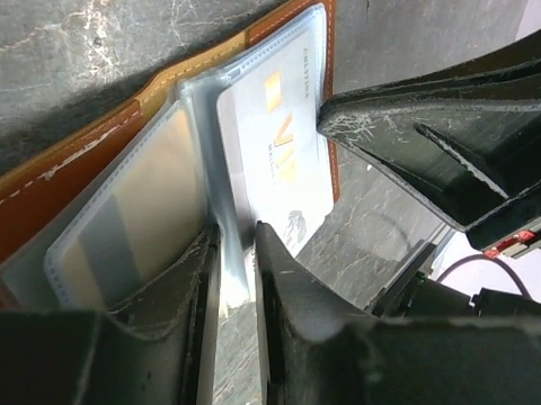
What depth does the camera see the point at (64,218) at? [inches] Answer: 3.6 inches from the camera.
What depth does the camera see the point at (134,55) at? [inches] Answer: 4.0 inches from the camera.
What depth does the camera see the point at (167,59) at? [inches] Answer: 4.3 inches from the camera.
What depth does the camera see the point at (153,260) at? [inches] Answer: 4.7 inches from the camera.
